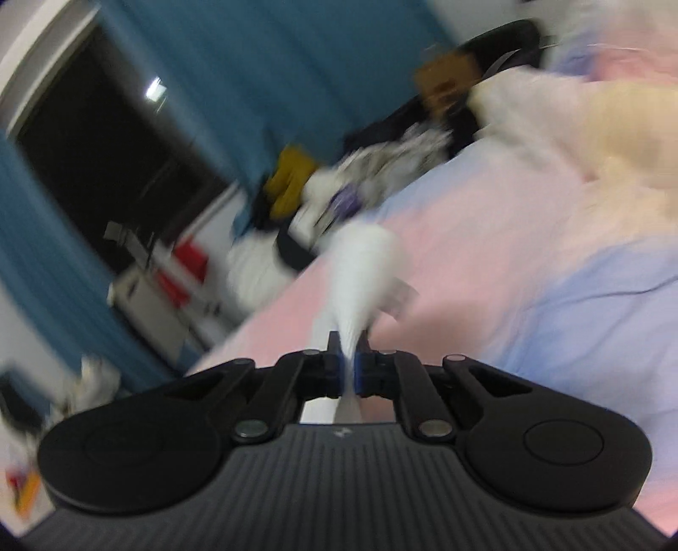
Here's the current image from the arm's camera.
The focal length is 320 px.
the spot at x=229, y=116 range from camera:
1.3 metres
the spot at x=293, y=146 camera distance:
1.3 metres
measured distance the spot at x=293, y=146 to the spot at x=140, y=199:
1.0 metres
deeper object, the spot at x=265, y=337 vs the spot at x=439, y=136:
the spot at x=439, y=136
